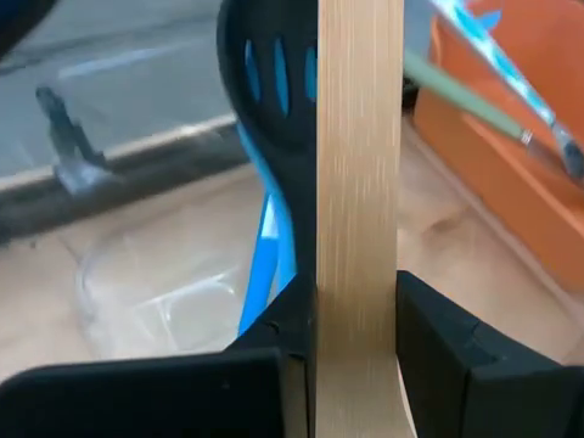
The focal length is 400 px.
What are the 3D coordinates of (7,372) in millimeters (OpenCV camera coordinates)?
(-126, 69, 186)

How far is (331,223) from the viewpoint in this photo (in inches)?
3.64

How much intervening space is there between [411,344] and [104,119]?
0.257 meters

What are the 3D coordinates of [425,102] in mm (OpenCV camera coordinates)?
(91, -80, 263)

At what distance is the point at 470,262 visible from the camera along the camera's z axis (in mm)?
235

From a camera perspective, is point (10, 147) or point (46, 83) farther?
point (46, 83)

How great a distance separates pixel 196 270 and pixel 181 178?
0.063 meters

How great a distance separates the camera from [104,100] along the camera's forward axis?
0.281 m

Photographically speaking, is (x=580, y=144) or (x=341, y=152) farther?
(x=580, y=144)

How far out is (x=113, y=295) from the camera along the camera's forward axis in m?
0.208

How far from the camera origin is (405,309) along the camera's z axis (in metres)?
0.088

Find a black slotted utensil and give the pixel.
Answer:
(269, 73)

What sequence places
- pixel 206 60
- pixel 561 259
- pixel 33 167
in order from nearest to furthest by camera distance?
1. pixel 561 259
2. pixel 33 167
3. pixel 206 60

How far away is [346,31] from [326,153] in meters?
0.028

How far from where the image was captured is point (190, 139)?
0.259 m

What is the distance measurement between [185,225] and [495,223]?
0.645ft

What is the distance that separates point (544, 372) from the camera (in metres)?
0.049

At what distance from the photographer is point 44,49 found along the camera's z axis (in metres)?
0.303
